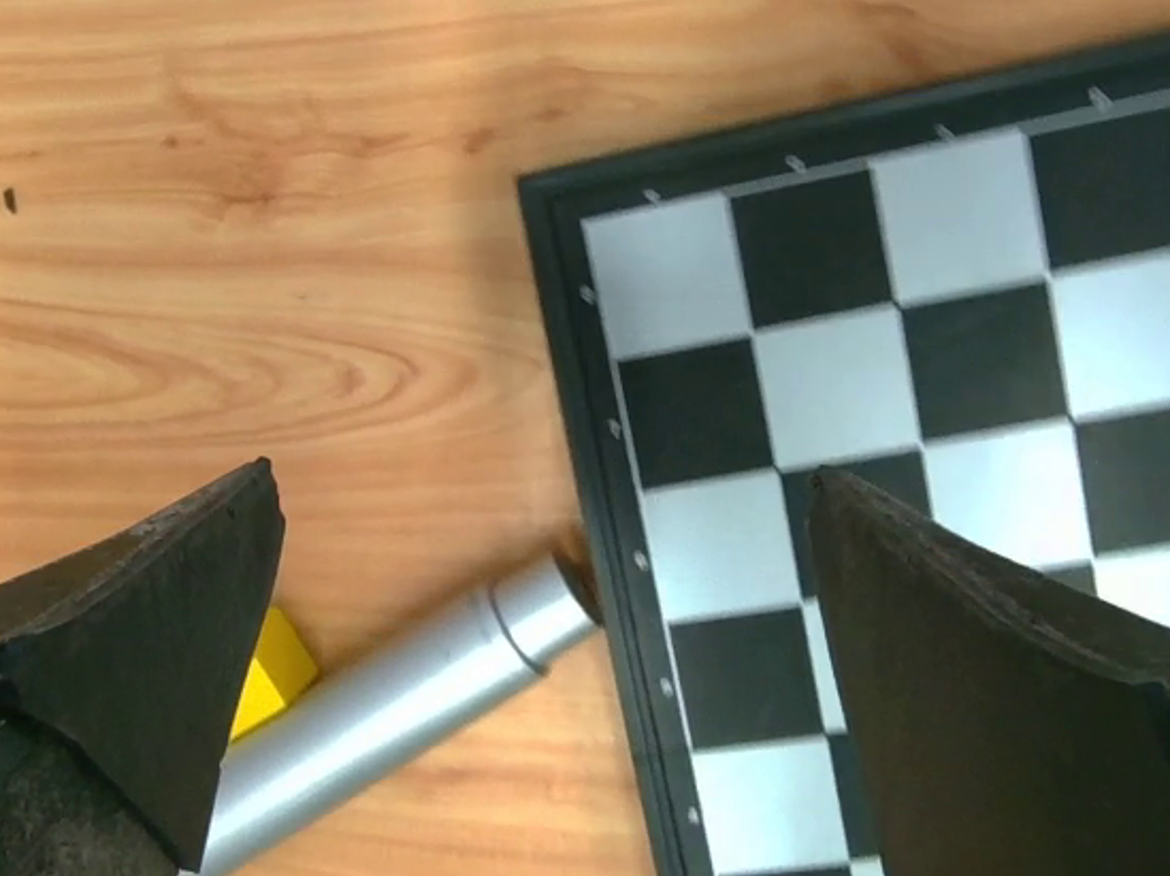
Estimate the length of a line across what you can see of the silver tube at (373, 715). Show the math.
Physical size ≈ 3.0 cm
Opposite edges: (345, 670), (403, 762)
Size in the image = √((403 - 345)² + (762 - 670)²) = 109 px
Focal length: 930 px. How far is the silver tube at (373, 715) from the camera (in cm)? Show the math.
Distance = focal length · physical size / size in the image = 930 · 3.0 / 109 = 25.6 cm
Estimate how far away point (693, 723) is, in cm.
24.6
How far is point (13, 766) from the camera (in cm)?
7.5
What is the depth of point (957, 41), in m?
0.237
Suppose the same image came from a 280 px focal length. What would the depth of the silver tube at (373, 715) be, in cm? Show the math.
Distance = focal length · physical size / size in the image = 280 · 3.0 / 109 = 7.7 cm
